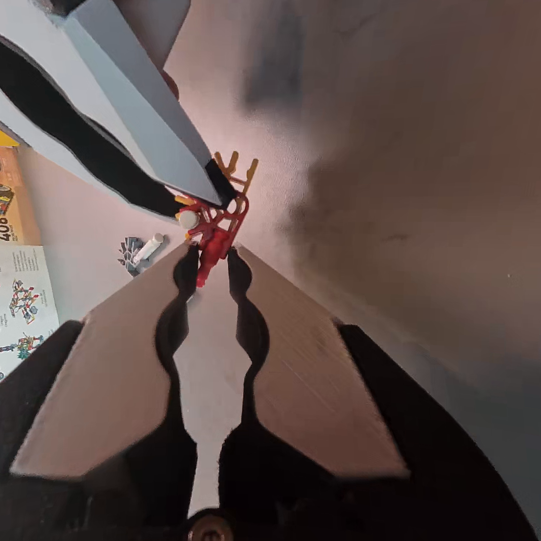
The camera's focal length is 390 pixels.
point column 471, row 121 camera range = 10.7 cm
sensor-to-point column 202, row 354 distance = 20.1 cm
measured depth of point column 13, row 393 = 7.0 cm
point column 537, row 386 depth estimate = 9.9 cm
